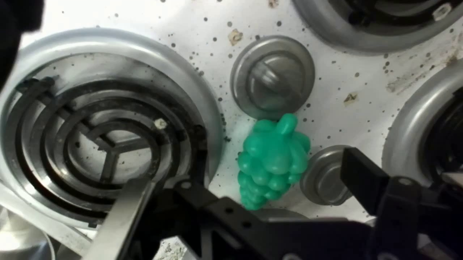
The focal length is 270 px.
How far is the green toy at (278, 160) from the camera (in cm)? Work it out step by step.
True span: about 4.4 cm
Endpoints: (239, 167), (306, 156)
Apparent span = sqrt((306 - 239)^2 + (167 - 156)^2) = 68 px
Depth = focal length * true span / apparent span = 270 * 4.4 / 68 = 17.5 cm
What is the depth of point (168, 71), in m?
0.157
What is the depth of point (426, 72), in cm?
19.5
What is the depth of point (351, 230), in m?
0.089
